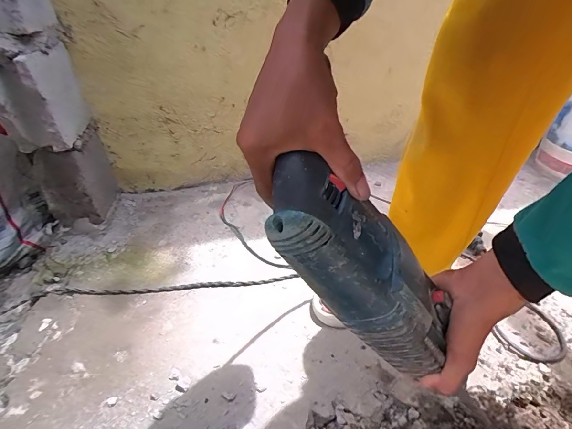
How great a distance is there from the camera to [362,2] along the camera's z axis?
11.08 inches

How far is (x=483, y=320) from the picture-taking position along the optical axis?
31.9 cm

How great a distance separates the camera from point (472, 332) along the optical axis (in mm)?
323

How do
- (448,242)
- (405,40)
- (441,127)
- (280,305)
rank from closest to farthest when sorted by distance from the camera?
(441,127) → (448,242) → (280,305) → (405,40)

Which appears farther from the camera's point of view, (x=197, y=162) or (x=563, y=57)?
(x=197, y=162)

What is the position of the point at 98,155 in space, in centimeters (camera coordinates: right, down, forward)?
(-49.6, -15.6, 91.9)

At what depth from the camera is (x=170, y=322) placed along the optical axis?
66.6 centimetres

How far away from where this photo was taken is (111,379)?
57.4cm

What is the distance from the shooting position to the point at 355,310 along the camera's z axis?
28.6 centimetres

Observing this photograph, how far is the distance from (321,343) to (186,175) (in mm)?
676

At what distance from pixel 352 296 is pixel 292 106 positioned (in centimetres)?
15.1

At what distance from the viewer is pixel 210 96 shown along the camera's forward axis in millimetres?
946

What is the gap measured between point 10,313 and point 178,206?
45.9cm

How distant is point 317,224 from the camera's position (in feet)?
0.78

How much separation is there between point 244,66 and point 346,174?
2.480 ft

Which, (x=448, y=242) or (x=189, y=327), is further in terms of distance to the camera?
(x=189, y=327)

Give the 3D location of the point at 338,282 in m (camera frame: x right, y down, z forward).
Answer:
(0.040, 0.052, 0.266)

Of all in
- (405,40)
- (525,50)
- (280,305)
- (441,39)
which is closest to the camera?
(525,50)

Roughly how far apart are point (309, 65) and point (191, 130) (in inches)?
31.77

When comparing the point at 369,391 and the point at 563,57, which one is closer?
the point at 563,57

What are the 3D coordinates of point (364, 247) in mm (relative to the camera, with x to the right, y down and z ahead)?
(61, 26, 269)

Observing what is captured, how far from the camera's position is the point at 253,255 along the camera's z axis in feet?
2.70

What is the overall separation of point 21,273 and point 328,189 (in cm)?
103.5
